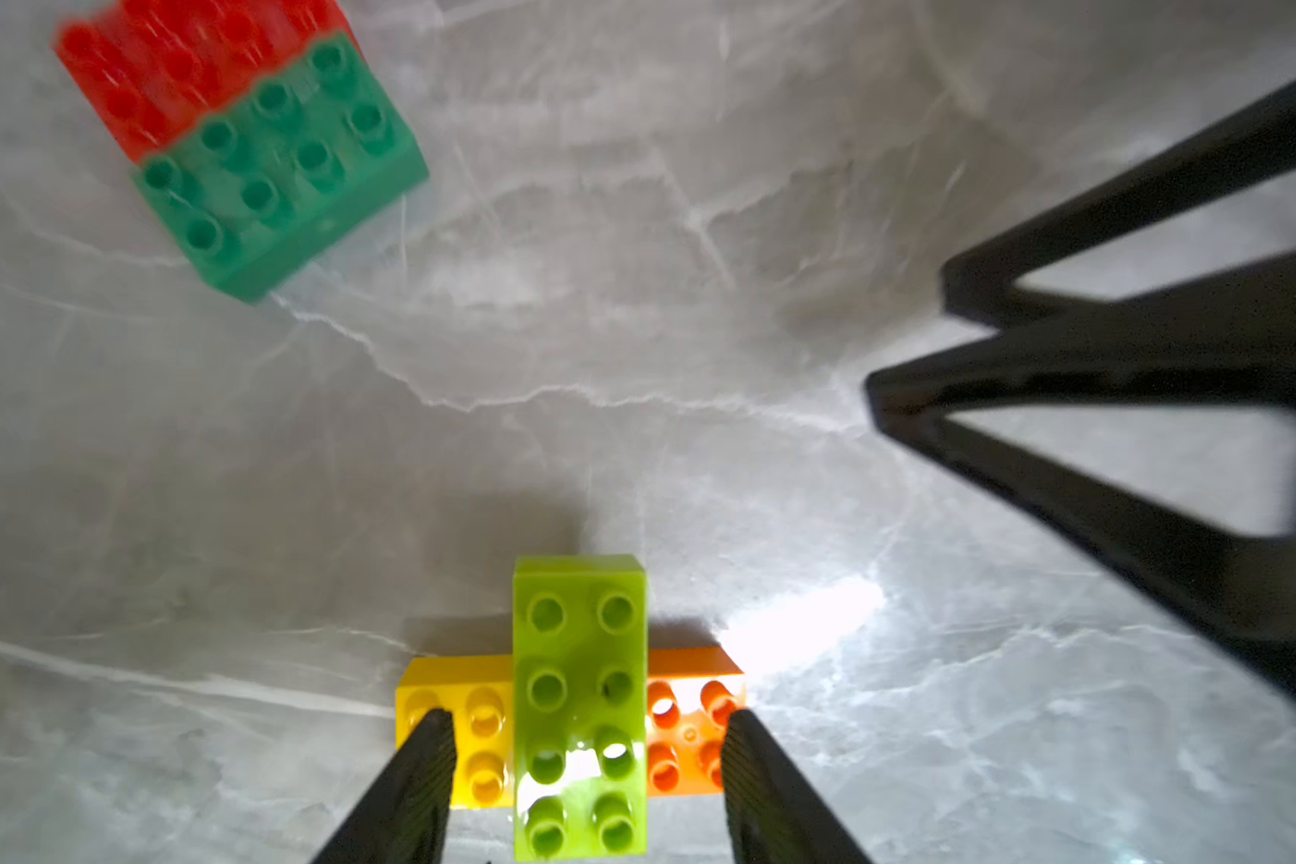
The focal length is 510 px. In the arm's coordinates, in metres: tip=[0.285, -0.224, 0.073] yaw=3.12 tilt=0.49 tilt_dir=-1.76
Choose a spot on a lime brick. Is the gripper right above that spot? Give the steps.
Lime brick: pixel (579, 688)
Spot straight below the gripper: (579, 687)
Error right in the picture ≈ 0.000 m
Error up in the picture ≈ -0.001 m
Picture right, in the arm's axes = (cos(yaw), sin(yaw)) = (cos(3.12), sin(3.12)) = (-1.000, 0.022)
Picture up, in the arm's axes = (-sin(yaw), cos(yaw)) = (-0.022, -1.000)
Move = error right * picture right + error up * picture up = 0.000 * (-1.000, 0.022) + (-0.001) * (-0.022, -1.000) = (0.000, 0.001) m
Goal = tip + move = (0.285, -0.224) + (0.000, 0.001) = (0.285, -0.223) m
Distance to move = sqrt(0.000^2 + 0.001^2) = 0.001 m
Lined up (within 0.02 m)? 0.001 < 0.02, so yes
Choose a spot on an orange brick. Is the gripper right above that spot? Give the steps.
Orange brick: pixel (686, 737)
Spot straight below the gripper: (579, 687)
Error right in the picture ≈ 0.031 m
Error up in the picture ≈ -0.024 m
Picture right, in the arm's axes = (cos(yaw), sin(yaw)) = (cos(3.12), sin(3.12)) = (-1.000, 0.022)
Picture up, in the arm's axes = (-sin(yaw), cos(yaw)) = (-0.022, -1.000)
Move = error right * picture right + error up * picture up = 0.031 * (-1.000, 0.022) + (-0.024) * (-0.022, -1.000) = (-0.030, 0.025) m
Goal = tip + move = (0.285, -0.224) + (-0.030, 0.025) = (0.255, -0.199) m
Distance to move = sqrt((-0.030)^2 + 0.025^2) = 0.039 m
Lined up (within 0.02 m)? 0.039 >= 0.02, so no
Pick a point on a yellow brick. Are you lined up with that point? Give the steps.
Yellow brick: pixel (485, 737)
Spot straight below the gripper: (579, 687)
Error right in the picture ≈ -0.024 m
Error up in the picture ≈ -0.020 m
Picture right, in the arm's axes = (cos(yaw), sin(yaw)) = (cos(3.12), sin(3.12)) = (-1.000, 0.022)
Picture up, in the arm's axes = (-sin(yaw), cos(yaw)) = (-0.022, -1.000)
Move = error right * picture right + error up * picture up = -0.024 * (-1.000, 0.022) + (-0.020) * (-0.022, -1.000) = (0.024, 0.019) m
Goal = tip + move = (0.285, -0.224) + (0.024, 0.019) = (0.309, -0.205) m
Distance to move = sqrt(0.024^2 + 0.019^2) = 0.031 m
Lined up (within 0.02 m)? 0.031 >= 0.02, so no
